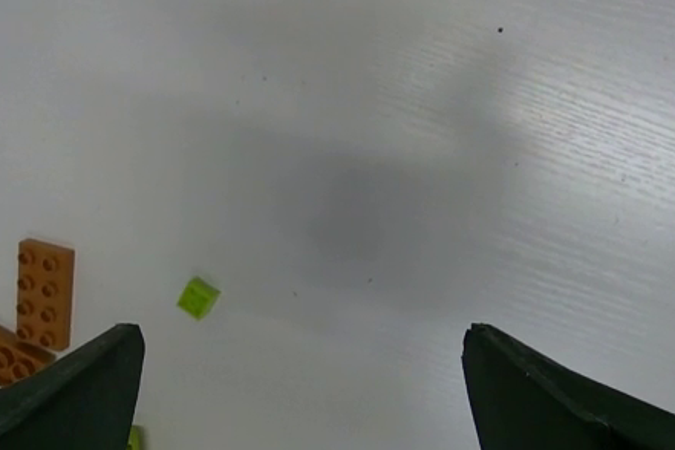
If the orange-brown brick at (45, 296) were slid sideways to the farther side edge of the photo, which edge would it reach, left or right?
(A) right
(B) left
A
After turning the image 90 degrees clockwise, is the orange-brown brick at (45, 296) below or above the smaller green brick at (198, 299)?
(A) above
(B) below
A
Suppose the lens faces south horizontally: is the smaller green brick at (198, 299) more to the east or west of the image centre?
(A) west
(B) east
B
